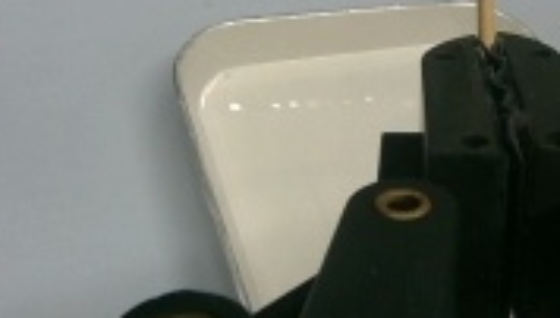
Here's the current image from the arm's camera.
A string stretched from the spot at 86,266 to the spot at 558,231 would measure 16.6 cm.
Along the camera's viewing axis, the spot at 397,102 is 26.6 cm out.
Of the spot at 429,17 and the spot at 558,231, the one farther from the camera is the spot at 429,17.
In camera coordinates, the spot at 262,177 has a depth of 23.6 cm.
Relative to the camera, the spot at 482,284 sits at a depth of 7.3 cm.
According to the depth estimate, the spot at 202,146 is 22.5 cm from the camera.
